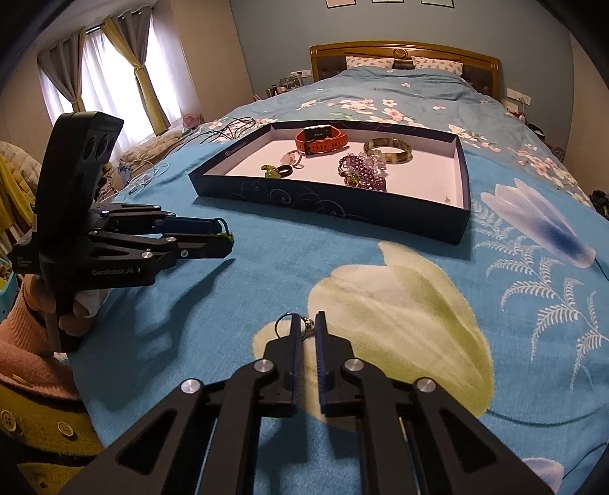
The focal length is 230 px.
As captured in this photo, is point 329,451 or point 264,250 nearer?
point 329,451

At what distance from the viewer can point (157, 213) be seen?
167 mm

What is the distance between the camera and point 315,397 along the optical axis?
0.103 m

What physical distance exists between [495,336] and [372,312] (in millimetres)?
79

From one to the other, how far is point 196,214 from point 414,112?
86.3cm

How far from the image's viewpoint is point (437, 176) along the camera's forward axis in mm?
213

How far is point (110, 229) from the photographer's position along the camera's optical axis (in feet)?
0.455

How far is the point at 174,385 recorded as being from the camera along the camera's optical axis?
0.376ft

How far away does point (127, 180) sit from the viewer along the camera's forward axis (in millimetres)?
1549

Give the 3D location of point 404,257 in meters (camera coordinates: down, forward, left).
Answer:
(-0.004, 0.150, -0.068)

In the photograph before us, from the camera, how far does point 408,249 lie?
0.507ft

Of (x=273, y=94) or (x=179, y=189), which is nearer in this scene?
(x=179, y=189)

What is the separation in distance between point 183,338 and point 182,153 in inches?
19.38

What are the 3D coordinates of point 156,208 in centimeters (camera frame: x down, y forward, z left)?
(-5.0, 17.5, 13.4)

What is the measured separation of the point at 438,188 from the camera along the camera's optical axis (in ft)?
0.650

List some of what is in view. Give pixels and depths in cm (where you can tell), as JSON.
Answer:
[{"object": "tray", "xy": [327, 208], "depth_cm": 18.9}, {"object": "green charm", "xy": [230, 237], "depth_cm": 18.3}, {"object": "silver ring", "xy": [284, 324]}]

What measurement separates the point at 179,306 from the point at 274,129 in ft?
1.075

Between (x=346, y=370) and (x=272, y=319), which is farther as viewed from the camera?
(x=272, y=319)
